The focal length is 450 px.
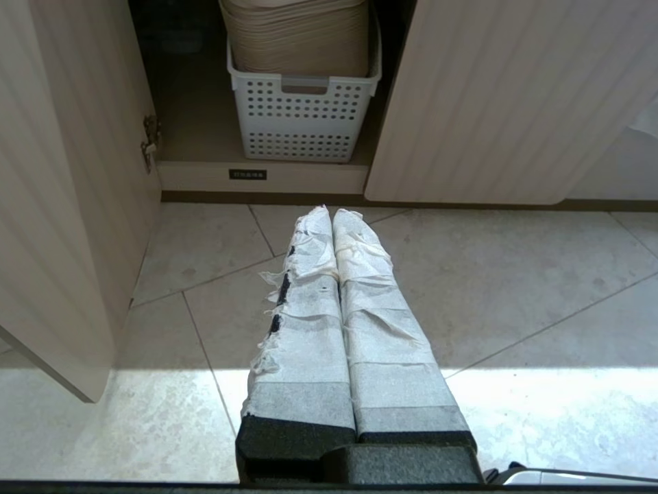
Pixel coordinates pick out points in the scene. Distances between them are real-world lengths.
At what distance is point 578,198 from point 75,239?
3.096 ft

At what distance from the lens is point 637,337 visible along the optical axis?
0.832 meters

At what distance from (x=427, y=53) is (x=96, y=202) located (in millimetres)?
496

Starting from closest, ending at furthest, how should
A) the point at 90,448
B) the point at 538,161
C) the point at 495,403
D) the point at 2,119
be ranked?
the point at 2,119 < the point at 90,448 < the point at 495,403 < the point at 538,161

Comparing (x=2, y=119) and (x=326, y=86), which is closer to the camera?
(x=2, y=119)

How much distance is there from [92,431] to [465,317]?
2.121 ft

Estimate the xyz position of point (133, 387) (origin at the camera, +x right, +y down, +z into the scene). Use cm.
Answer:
(-31.2, 22.4, 67.7)

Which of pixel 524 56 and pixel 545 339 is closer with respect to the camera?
pixel 524 56

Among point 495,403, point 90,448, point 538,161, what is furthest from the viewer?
point 538,161

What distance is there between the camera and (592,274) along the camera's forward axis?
903 mm

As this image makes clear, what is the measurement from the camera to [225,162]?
860mm

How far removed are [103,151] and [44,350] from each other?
0.267m

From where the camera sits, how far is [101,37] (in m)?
0.544

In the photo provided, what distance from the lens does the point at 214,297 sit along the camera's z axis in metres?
0.783

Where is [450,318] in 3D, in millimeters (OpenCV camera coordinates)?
(216, 130, 815)

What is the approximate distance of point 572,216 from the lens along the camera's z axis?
99.1 centimetres

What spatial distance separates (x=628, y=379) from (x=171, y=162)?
0.886 m

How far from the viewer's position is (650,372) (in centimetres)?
79.5

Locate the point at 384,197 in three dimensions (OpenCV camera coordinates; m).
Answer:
(0.106, -0.097, 0.884)

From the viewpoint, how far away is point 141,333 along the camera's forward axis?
0.727 metres

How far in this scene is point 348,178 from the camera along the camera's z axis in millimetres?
865

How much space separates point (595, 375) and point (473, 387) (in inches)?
8.65

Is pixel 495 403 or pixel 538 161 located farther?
pixel 538 161
